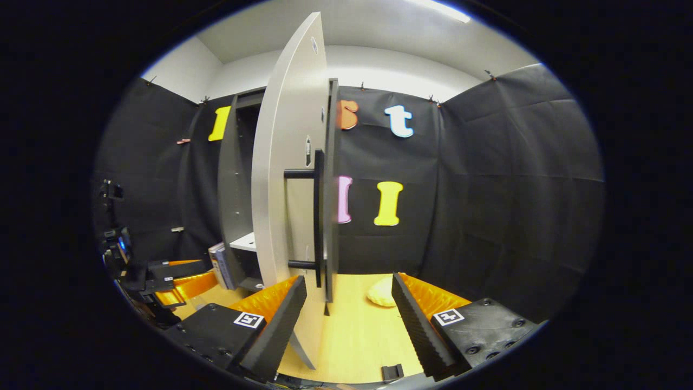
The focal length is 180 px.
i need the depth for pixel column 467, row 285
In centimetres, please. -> 65.9 centimetres
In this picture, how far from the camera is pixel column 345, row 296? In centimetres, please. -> 66.9 centimetres
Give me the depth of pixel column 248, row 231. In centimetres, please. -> 59.9 centimetres
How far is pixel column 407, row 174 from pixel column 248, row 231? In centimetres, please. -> 92.7 centimetres
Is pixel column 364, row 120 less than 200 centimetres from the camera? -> yes
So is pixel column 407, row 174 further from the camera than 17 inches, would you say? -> yes
